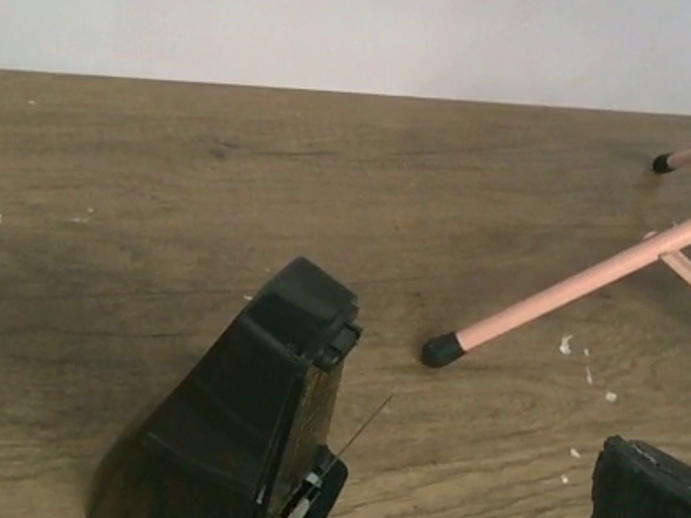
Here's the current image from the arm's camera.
Q: depth from camera for the point at (402, 88)
Tell me briefly.
A: Looking through the camera, the point at (402, 88) is about 0.672 metres away.
Q: is the point at (531, 351) further away than 0.95 metres from cam
Answer yes or no.
A: No.
Q: does the camera sit more than 0.12 metres from the point at (306, 368)
Answer yes or no.
A: Yes.
Q: Compute the norm of the vector from the point at (161, 0) to the point at (306, 368). Tell me briefly.
A: The distance of the point at (161, 0) from the point at (306, 368) is about 0.421 metres.
